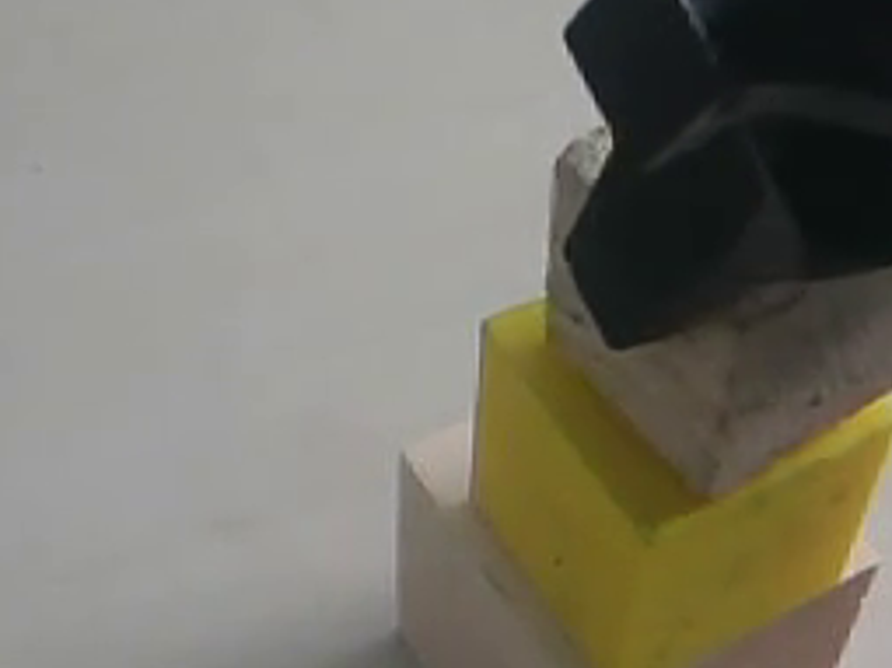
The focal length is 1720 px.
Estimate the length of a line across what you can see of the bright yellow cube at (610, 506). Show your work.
True size ≈ 8.2 cm
Opposite edges: (474, 469), (842, 571)
Size in the image = √((842 - 474)² + (571 - 469)²) = 382 px
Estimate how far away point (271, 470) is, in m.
0.478
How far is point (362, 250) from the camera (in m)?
0.533
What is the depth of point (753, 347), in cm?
28.2
